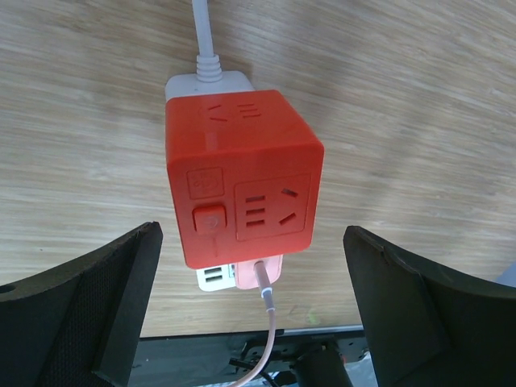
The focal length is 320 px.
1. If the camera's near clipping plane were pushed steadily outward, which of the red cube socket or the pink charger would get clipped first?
The red cube socket.
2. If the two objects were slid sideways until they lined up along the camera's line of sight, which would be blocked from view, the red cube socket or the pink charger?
The pink charger.
